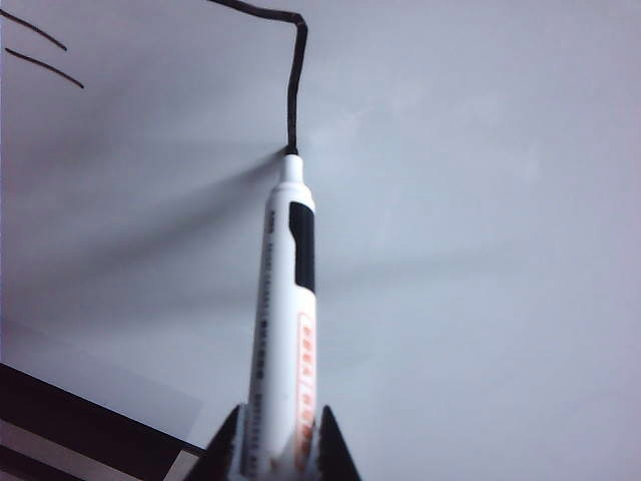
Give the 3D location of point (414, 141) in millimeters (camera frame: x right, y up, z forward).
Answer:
(28, 31, 143)

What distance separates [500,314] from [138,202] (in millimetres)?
157

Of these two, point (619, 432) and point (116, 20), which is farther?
point (619, 432)

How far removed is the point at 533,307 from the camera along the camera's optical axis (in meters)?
0.173

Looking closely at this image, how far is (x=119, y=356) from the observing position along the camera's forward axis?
0.300 m

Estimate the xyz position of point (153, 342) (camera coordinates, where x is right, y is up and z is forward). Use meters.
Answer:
(-0.104, -0.062, 0.275)

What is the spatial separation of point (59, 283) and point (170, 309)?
0.228 ft

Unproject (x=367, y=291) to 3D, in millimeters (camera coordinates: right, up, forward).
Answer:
(17, -22, 194)

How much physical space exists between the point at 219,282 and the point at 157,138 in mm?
76

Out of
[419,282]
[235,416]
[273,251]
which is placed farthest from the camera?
[419,282]

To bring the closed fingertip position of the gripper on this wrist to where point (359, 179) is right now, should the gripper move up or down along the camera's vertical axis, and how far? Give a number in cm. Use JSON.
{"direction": "up", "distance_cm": 5.8}

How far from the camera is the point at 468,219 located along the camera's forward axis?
15.7 centimetres

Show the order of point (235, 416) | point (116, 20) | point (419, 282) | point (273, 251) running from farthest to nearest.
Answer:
point (419, 282) → point (116, 20) → point (273, 251) → point (235, 416)

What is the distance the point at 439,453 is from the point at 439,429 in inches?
1.06

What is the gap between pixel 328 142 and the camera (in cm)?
15.2

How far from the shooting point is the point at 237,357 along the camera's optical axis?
0.260 m

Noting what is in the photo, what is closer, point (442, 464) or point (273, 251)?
point (273, 251)

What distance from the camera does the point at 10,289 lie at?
27.9 cm

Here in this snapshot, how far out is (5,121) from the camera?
187 millimetres

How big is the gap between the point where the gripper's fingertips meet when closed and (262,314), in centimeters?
2.6

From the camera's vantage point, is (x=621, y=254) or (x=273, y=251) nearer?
(x=273, y=251)

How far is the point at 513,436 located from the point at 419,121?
0.179 meters

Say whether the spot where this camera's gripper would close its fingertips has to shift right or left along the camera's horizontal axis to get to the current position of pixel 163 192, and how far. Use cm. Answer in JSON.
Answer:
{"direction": "left", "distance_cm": 5.8}

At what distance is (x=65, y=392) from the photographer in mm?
373

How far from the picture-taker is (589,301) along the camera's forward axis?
16.4cm

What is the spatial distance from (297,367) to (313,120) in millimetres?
81

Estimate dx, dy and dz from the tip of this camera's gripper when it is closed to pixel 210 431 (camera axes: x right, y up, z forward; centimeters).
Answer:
(-7.8, -10.7, 24.8)
